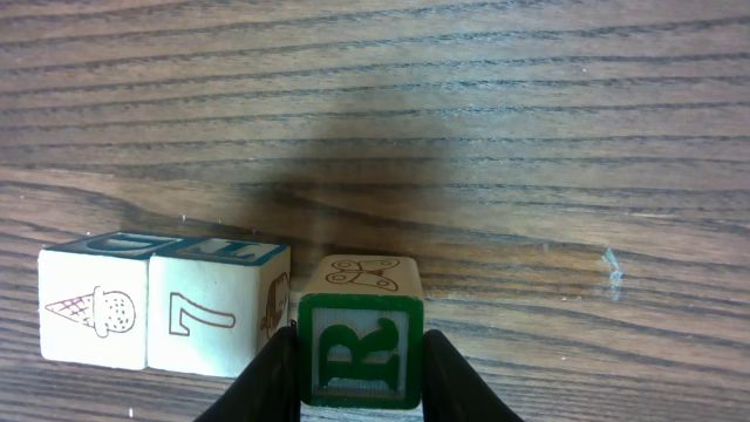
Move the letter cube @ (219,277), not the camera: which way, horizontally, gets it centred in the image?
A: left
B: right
B
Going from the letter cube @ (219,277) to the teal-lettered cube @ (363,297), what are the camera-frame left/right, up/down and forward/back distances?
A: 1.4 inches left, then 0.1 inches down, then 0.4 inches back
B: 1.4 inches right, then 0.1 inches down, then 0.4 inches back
B
